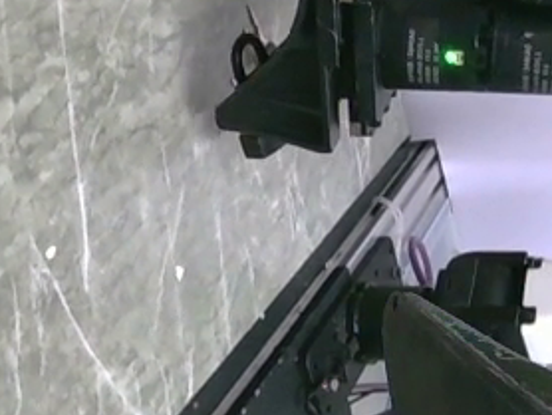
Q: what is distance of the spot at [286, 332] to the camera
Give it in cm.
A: 58.3
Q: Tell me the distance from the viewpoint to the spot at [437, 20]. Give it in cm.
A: 39.9
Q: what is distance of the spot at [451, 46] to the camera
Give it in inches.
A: 15.7
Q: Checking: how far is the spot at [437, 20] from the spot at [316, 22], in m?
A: 0.060
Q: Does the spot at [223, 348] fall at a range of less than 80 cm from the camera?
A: Yep.
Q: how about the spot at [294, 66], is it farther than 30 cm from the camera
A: Yep.
